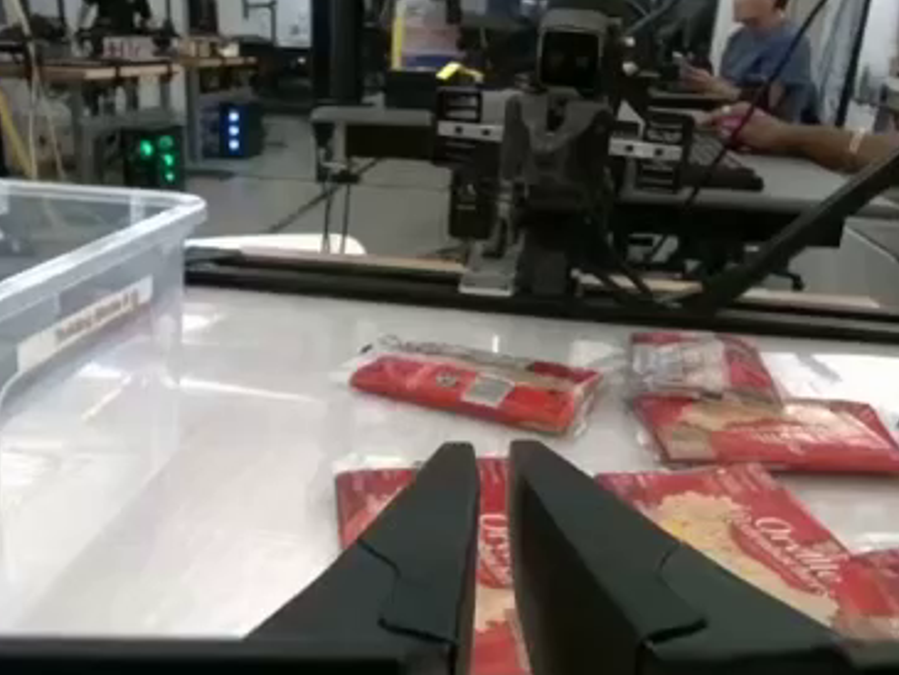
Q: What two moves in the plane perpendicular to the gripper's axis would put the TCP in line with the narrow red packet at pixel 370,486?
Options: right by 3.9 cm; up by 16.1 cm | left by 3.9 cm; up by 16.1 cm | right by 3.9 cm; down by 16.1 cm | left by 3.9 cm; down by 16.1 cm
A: left by 3.9 cm; down by 16.1 cm
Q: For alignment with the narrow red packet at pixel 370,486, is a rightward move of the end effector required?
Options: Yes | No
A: No
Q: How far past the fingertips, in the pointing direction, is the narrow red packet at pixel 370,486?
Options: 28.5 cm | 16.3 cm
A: 28.5 cm
